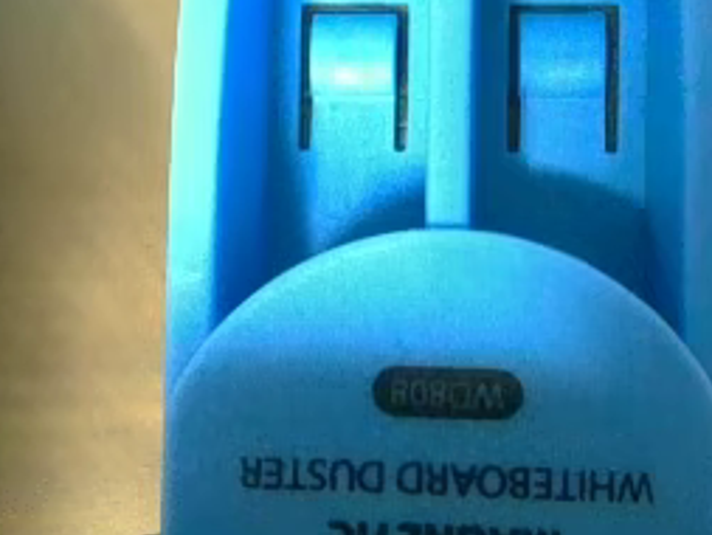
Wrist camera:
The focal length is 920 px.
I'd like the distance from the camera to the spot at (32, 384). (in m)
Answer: 0.212 m, roughly.
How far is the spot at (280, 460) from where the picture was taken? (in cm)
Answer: Estimated at 8.0 cm.
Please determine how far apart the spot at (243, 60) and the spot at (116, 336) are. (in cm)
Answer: I get 12.8 cm.
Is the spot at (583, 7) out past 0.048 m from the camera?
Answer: Yes
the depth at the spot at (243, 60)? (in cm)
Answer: Depth: 9.5 cm.
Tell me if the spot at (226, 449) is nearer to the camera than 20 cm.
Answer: Yes
